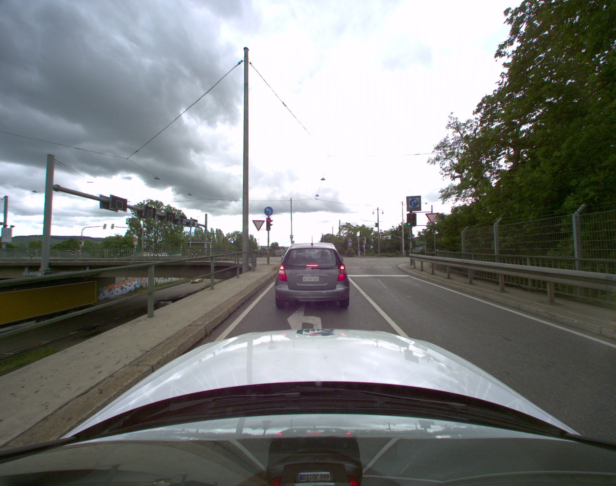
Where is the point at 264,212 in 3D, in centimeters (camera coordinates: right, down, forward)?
(-319, -197, 1551)

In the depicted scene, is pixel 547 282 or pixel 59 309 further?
pixel 59 309

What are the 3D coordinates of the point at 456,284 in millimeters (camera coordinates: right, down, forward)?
(4892, 1420, 7807)

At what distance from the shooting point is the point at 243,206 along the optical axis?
11818 millimetres

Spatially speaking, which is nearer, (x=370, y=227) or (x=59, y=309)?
(x=59, y=309)

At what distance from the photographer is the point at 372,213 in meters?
29.2

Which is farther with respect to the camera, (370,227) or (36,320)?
(370,227)

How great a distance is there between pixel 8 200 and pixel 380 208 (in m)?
61.0

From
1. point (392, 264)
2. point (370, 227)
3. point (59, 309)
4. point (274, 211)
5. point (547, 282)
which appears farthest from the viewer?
point (370, 227)

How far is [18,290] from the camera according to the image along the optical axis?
2174 centimetres

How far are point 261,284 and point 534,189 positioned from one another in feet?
36.7

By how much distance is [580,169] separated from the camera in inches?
327

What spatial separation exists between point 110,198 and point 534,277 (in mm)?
29284

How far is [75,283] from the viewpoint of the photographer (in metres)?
27.0

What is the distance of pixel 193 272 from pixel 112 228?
40.0m

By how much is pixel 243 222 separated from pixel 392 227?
44.3 m

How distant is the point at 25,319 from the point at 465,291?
3641 centimetres

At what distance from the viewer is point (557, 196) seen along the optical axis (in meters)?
9.89

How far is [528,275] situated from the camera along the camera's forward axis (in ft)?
18.5

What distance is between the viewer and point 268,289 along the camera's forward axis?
7718 mm

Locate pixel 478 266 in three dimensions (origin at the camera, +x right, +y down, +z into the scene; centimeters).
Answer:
(528, 78, 730)

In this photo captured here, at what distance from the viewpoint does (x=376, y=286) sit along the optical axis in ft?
27.0

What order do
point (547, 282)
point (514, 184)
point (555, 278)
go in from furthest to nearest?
point (514, 184) → point (547, 282) → point (555, 278)
